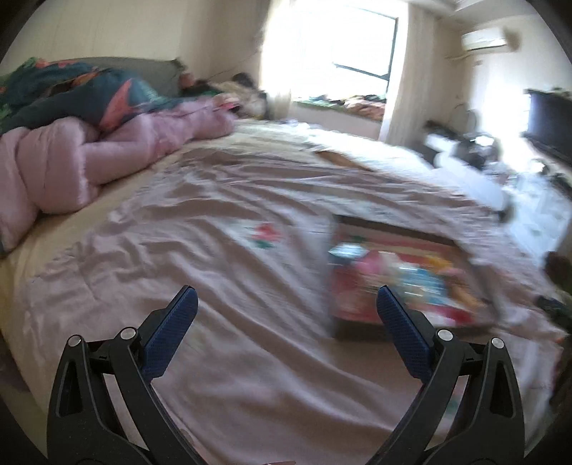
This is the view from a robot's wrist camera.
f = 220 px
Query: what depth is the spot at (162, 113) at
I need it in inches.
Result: 26.8in.
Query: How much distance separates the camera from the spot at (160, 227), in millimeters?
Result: 342mm.
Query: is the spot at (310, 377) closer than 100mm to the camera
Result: Nope.
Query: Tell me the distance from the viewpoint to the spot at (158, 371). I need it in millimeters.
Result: 61mm.
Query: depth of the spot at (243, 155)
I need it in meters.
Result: 0.660m.
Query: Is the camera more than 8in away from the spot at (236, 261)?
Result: Yep.
